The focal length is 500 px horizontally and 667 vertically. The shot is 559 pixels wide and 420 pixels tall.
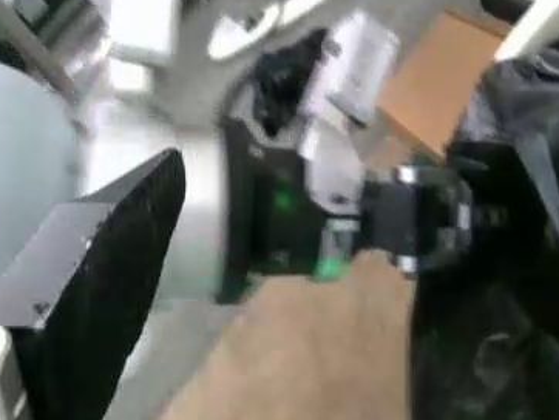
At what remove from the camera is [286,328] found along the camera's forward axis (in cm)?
85.5

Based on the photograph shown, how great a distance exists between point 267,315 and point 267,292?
3.3 centimetres

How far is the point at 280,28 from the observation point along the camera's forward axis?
50.26 inches

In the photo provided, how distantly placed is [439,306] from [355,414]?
49.7 cm

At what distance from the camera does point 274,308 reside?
890 mm

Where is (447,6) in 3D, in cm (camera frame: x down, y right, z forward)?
(-29.8, 32.9, 92.9)

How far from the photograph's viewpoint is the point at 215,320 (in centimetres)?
97.2

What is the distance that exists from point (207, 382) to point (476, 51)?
621 mm

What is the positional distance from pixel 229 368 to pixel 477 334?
2.326ft

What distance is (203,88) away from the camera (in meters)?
1.39

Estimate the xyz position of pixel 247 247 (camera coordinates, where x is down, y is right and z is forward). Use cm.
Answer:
(1.3, -1.4, 24.2)

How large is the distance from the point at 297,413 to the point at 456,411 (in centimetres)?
57.1

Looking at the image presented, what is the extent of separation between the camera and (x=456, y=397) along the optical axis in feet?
0.74

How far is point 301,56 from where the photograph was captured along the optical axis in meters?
1.07

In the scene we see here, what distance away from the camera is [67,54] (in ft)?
7.34

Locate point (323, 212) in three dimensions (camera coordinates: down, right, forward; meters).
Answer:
(0.000, 0.022, 0.243)

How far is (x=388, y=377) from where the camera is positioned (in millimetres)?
701
